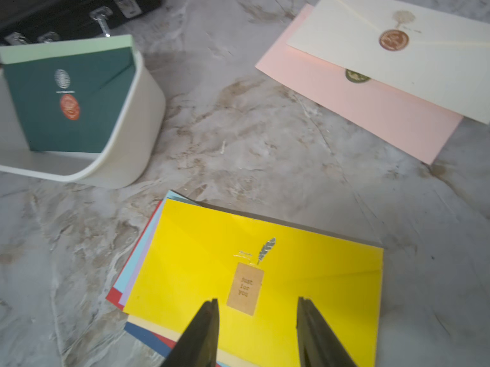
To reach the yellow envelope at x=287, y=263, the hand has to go right.
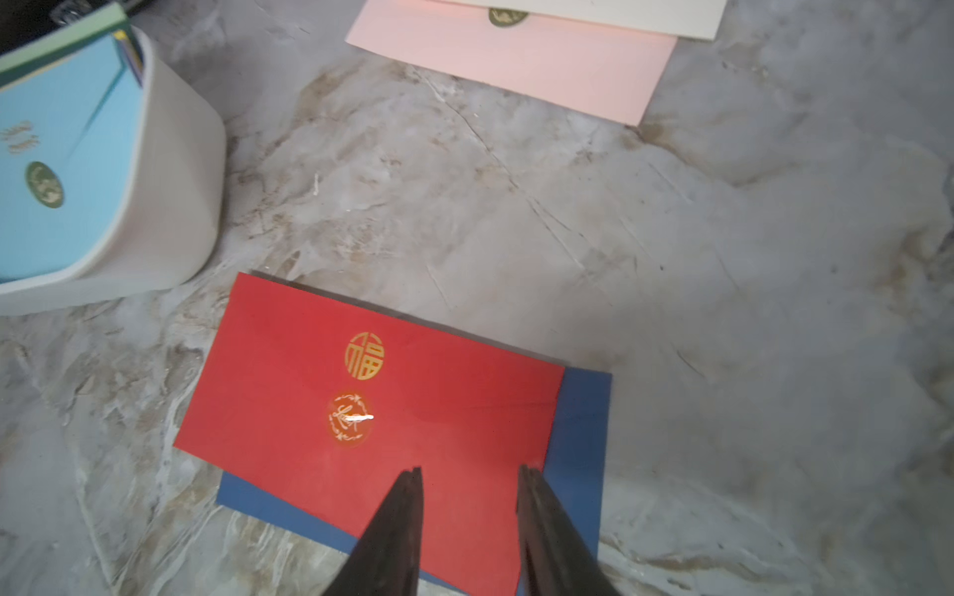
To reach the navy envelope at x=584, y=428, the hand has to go right.
